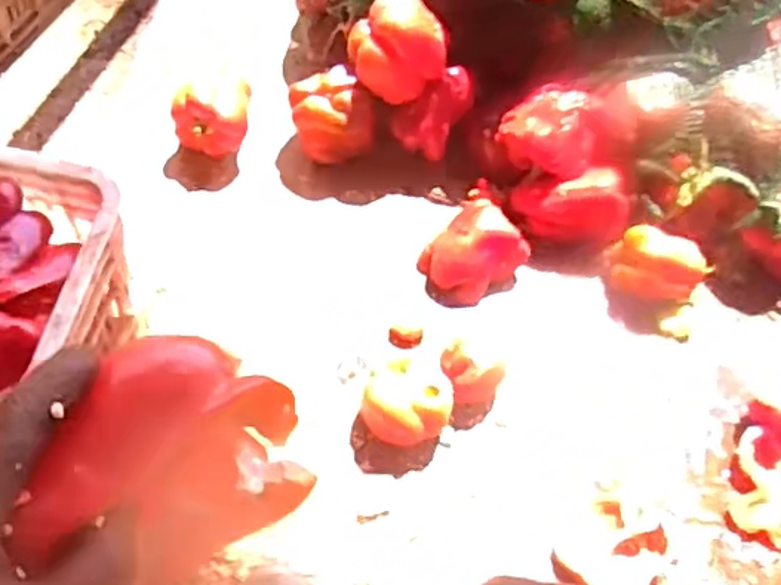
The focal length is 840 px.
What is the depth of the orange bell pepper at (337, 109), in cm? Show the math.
Opposite edges: (336, 65), (335, 164)
Real span ~ 12.1 cm
Span in pixels = sqrt((336 - 335)**2 + (164 - 65)**2) = 99 px
Distance = focal length * real span / span in pixels = 840 * 12.1 / 99 = 102.7 cm
